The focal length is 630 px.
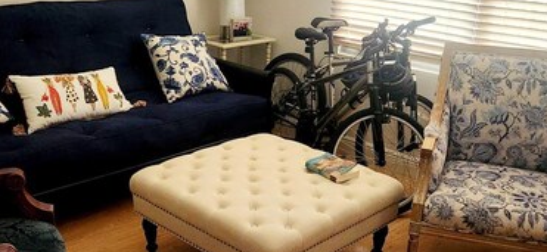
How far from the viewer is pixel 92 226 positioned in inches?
115

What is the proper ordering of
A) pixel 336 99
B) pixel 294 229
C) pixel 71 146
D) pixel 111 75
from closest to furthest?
pixel 294 229, pixel 71 146, pixel 111 75, pixel 336 99

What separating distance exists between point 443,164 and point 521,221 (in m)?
0.46

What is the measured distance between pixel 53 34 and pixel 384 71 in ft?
5.60

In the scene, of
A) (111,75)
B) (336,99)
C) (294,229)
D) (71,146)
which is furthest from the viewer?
(336,99)

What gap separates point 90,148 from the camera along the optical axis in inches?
110

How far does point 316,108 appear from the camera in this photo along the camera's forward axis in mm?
3624

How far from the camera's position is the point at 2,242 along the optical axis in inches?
72.8

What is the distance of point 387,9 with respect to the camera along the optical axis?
3630 millimetres

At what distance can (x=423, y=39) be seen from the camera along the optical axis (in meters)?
3.47

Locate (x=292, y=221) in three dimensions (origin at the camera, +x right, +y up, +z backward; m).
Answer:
(0.06, -0.33, -2.15)

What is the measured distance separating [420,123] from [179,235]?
5.24ft

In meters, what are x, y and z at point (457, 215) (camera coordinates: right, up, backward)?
(0.67, -0.33, -2.32)

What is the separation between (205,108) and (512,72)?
4.90ft

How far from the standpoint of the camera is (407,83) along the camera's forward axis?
10.2 ft

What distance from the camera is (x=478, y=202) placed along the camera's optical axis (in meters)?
2.32

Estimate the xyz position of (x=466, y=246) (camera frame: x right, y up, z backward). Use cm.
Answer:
(87, -54, -287)

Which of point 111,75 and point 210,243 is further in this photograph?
point 111,75

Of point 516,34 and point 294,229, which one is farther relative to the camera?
point 516,34

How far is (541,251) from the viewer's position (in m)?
2.27

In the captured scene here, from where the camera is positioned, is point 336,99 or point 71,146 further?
point 336,99

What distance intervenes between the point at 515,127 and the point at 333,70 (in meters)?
1.25

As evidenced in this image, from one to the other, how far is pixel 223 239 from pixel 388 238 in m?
1.07
